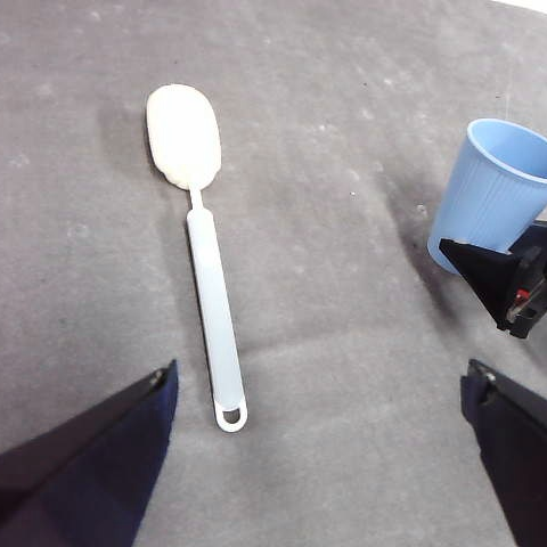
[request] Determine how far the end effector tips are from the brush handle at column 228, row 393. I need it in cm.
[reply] The gap is 20.5 centimeters.
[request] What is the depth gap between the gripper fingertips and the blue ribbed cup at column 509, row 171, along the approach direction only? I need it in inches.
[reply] The blue ribbed cup at column 509, row 171: 9.0 inches.
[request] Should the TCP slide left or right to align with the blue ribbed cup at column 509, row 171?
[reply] Right, I think.
